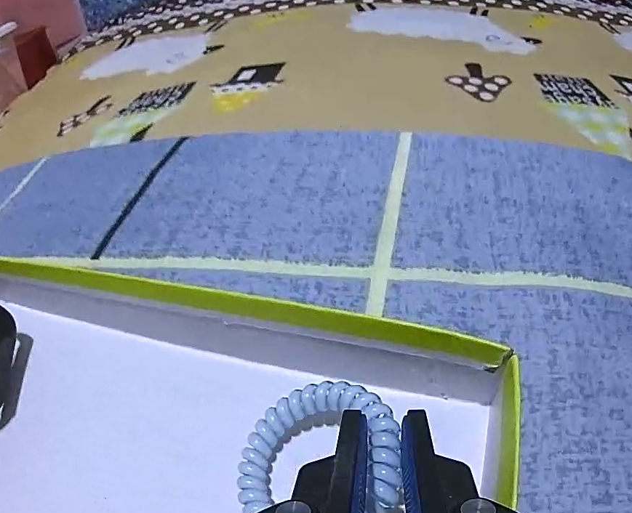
Question: distance from camera to the spot at x=565, y=399?
Answer: 0.131 metres

Question: Tell me the depth offset from the spot at x=176, y=214 to the spot at x=48, y=129.
Answer: 0.346 metres

Question: Checking: how far is the spot at x=419, y=320 from my camera right now?
Answer: 0.168 metres

Question: camera to the spot at x=364, y=127 longer than camera to the spot at x=617, y=328? Return a boolean.
Answer: true

